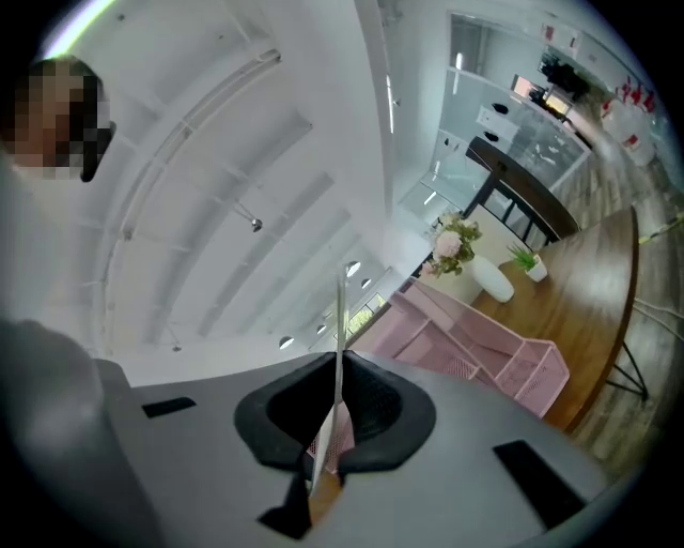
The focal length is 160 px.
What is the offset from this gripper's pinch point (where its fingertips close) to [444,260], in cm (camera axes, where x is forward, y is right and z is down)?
(32.4, 31.7, -8.4)

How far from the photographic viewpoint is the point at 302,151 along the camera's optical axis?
2418 mm

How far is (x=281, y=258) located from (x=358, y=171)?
2.802 m

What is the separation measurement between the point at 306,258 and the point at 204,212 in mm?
3022

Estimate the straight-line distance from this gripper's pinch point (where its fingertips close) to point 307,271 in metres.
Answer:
5.218

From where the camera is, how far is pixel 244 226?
273.0cm

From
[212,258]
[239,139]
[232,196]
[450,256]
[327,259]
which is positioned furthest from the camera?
[327,259]

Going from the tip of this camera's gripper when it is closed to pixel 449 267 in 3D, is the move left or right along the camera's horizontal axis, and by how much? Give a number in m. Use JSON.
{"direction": "right", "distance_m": 0.344}

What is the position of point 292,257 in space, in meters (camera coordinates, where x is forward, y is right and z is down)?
(4.320, -1.302, -0.372)

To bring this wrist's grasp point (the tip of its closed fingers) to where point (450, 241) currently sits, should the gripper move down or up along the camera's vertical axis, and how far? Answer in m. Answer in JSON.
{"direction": "up", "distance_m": 0.130}

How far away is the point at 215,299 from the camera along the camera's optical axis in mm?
3323

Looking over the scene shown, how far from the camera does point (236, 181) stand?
2.055 metres

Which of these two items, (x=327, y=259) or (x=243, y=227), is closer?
(x=243, y=227)

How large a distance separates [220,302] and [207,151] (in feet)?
11.145

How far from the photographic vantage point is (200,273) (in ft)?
8.560

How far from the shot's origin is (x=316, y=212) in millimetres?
3795

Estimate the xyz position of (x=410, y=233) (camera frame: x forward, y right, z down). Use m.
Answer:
(3.294, 1.548, -0.807)

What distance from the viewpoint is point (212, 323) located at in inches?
143.03

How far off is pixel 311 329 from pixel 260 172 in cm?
613.6

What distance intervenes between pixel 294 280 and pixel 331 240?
5.767 ft

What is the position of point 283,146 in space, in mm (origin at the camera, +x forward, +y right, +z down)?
(2051, -862, -1924)

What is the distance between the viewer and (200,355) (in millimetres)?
3264

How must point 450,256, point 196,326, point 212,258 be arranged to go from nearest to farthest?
point 450,256 → point 212,258 → point 196,326

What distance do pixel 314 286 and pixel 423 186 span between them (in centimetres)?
468.6

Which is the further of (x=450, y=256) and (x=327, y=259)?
(x=327, y=259)

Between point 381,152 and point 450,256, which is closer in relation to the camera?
point 450,256

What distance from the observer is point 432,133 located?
2381 millimetres
